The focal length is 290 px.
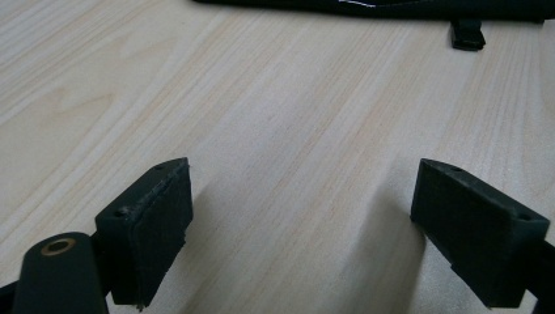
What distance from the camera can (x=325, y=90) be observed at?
0.13 metres

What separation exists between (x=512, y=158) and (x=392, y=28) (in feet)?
0.27

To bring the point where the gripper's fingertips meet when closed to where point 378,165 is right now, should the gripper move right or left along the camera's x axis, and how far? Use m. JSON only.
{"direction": "right", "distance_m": 0.030}

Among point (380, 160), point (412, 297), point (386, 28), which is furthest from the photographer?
point (386, 28)

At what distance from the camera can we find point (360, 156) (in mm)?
114

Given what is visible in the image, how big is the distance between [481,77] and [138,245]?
15.4 cm

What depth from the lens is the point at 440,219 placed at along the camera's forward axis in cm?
7.8

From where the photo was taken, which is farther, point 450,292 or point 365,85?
point 365,85

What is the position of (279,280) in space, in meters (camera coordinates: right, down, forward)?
(0.001, 0.041, 0.094)

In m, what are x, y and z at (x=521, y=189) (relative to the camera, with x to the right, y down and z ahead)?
(0.093, 0.012, 0.108)

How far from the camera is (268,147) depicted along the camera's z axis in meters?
0.12

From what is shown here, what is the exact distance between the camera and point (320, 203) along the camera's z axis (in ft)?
0.34

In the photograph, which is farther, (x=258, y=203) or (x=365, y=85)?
(x=365, y=85)

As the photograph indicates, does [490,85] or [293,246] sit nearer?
[293,246]

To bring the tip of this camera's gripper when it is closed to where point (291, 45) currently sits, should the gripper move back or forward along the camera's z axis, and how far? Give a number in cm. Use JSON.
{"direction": "forward", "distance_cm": 2.6}

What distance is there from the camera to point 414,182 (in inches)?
4.29

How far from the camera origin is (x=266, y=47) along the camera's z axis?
13.9 centimetres

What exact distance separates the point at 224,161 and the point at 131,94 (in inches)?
2.16

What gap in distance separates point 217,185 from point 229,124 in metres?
0.03

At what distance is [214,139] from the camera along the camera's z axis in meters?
0.12

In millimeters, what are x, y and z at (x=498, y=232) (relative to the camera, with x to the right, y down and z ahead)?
(47, 16, 60)

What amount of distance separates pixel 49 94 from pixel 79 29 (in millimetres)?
41

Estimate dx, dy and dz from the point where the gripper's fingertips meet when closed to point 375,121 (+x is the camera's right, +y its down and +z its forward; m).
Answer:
(0.032, -0.023, 0.007)

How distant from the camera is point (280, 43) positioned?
14.0 centimetres

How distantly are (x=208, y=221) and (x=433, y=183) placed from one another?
2.91 inches

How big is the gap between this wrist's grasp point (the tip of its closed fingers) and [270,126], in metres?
0.03

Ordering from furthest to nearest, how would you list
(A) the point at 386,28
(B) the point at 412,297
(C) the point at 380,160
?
(A) the point at 386,28 → (C) the point at 380,160 → (B) the point at 412,297
